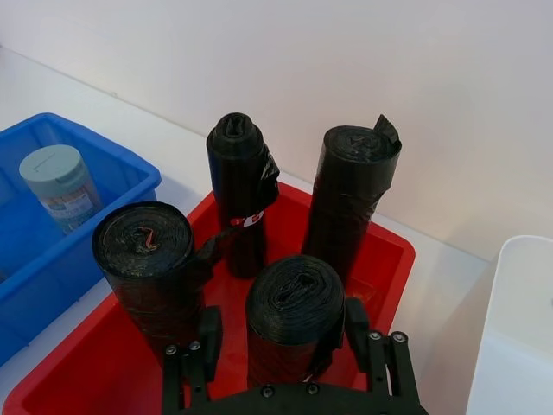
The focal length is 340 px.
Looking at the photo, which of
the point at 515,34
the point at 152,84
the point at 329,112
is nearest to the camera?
the point at 515,34

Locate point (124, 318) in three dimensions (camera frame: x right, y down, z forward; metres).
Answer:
(-0.106, 0.079, 0.241)

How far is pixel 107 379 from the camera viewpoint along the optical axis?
24.7 centimetres

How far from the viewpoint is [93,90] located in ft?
1.739

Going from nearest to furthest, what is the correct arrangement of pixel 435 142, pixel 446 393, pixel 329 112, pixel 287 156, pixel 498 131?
pixel 446 393 < pixel 498 131 < pixel 435 142 < pixel 329 112 < pixel 287 156

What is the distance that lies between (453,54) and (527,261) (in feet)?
0.525

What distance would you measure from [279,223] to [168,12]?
0.257 metres

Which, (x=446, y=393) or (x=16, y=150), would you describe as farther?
(x=16, y=150)

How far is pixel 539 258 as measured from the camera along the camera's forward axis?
0.783 ft

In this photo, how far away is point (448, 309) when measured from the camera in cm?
32.1

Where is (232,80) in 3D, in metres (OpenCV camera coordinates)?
(-0.045, -0.141, 0.376)

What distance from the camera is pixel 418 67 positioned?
268 millimetres

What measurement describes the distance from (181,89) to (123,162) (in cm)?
15.0

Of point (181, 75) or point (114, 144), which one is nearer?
point (114, 144)

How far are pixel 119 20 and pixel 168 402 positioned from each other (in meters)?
0.440

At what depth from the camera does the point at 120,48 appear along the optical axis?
17.36 inches

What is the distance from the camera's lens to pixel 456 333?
238 millimetres

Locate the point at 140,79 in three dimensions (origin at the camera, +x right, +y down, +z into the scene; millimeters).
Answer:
(-181, -175, 459)

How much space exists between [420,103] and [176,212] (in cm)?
22.6

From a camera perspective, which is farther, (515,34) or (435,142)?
(435,142)

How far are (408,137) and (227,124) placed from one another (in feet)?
0.586

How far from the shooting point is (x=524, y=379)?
0.279 meters

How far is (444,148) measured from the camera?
29.9 cm
